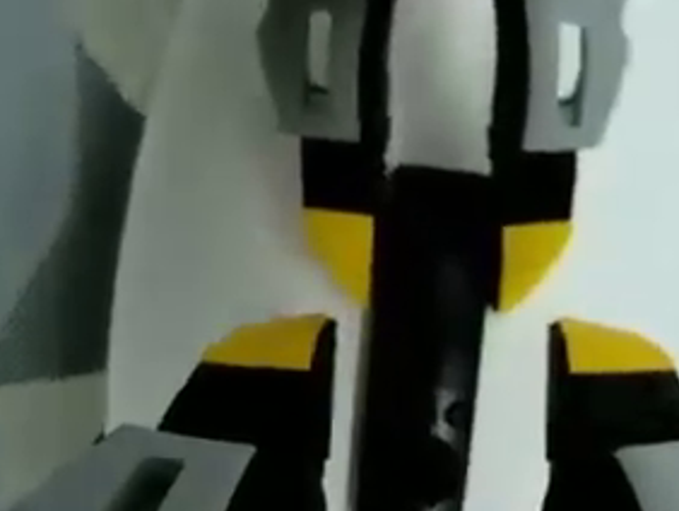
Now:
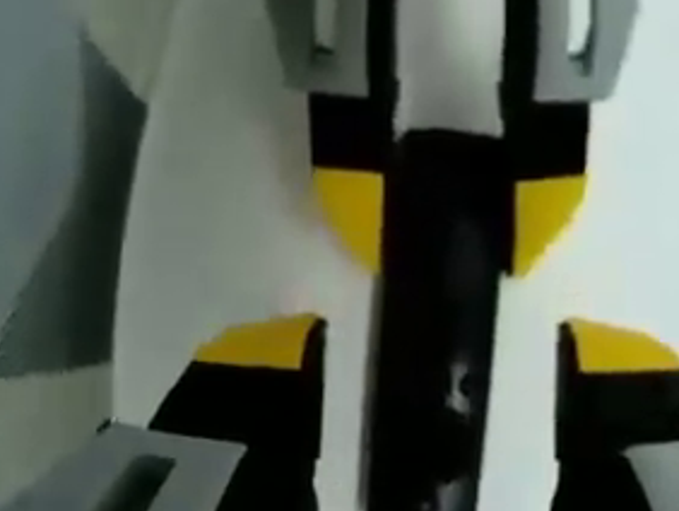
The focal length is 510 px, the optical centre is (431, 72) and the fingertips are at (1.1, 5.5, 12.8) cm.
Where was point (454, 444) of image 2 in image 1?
[439, 469]
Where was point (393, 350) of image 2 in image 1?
[380, 381]
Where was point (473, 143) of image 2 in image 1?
[462, 181]
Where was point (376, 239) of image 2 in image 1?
[366, 275]
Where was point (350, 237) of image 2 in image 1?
[341, 270]
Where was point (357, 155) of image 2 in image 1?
[348, 199]
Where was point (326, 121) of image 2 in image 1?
[318, 164]
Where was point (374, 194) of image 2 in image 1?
[364, 233]
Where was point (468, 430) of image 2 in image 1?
[453, 455]
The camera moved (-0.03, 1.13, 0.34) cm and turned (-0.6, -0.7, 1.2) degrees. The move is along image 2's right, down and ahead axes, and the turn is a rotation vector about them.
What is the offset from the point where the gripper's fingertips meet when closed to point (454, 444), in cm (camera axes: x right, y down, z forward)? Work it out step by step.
Match in image 1: (439, 469)
Lens distortion: too large to triangulate
Depth ~ 13.0 cm
Right of the camera ~ 0.7 cm
Down from the camera ~ 11.7 cm
Offset = (right, down, depth) - fingertips = (0.7, 11.7, 13.0) - (1.1, 5.5, 12.8) = (-0.4, 6.2, 0.2) cm
Would the fingertips close on that exact spot? no
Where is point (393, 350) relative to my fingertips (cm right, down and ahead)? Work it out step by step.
Match in image 1: (380, 381)
Lens distortion: too large to triangulate
Depth ~ 14.5 cm
Right of the camera ~ -1.2 cm
Down from the camera ~ 8.8 cm
Offset = (right, down, depth) - fingertips = (-1.2, 8.8, 14.5) - (1.1, 5.5, 12.8) = (-2.3, 3.3, 1.7) cm
Would the fingertips close on that exact spot? no
